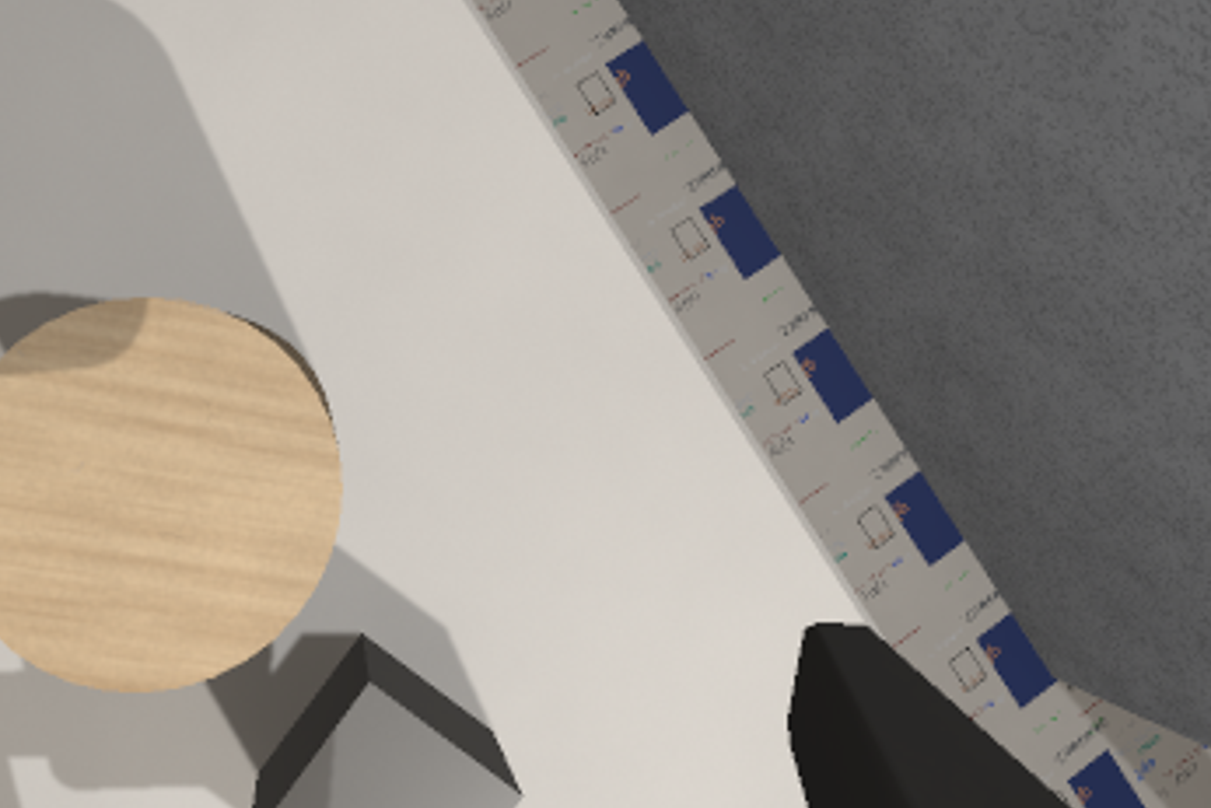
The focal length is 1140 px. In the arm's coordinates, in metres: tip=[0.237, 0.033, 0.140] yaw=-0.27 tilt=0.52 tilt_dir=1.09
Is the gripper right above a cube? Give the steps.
Cube: pixel (383, 799)
Spot straight below the gripper: (312, 552)
Error right in the image ≈ 0.011 m
Error up in the image ≈ -0.042 m
Image right, in the arm's axes = (cos(yaw), sin(yaw)) = (cos(-0.27), sin(-0.27)) = (0.964, -0.267)
Image up, in the arm's axes = (-sin(yaw), cos(yaw)) = (0.267, 0.964)
Move = error right × image right + error up × image up = 0.011 × (0.964, -0.267) + (-0.042) × (0.267, 0.964) = (-0.001, -0.043) m
Goal = tip + move = (0.237, 0.033) + (-0.001, -0.043) = (0.236, -0.010) m
Distance to move = √((-0.001)² + (-0.043)²) = 0.043 m
Lined up (within 0.02 m)? 0.043 ≥ 0.02, so no
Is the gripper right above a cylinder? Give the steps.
Cylinder: pixel (141, 494)
Spot straight below the gripper: (312, 552)
Error right in the image ≈ -0.018 m
Error up in the image ≈ 0.006 m
Image right, in the arm's axes = (cos(yaw), sin(yaw)) = (cos(-0.27), sin(-0.27)) = (0.964, -0.267)
Image up, in the arm's axes = (-sin(yaw), cos(yaw)) = (0.267, 0.964)
Move = error right × image right + error up × image up = -0.018 × (0.964, -0.267) + 0.006 × (0.267, 0.964) = (-0.016, 0.011) m
Goal = tip + move = (0.237, 0.033) + (-0.016, 0.011) = (0.221, 0.044) m
Distance to move = √((-0.016)² + 0.011²) = 0.019 m
Lined up (within 0.02 m)? 0.019 < 0.02, so yes
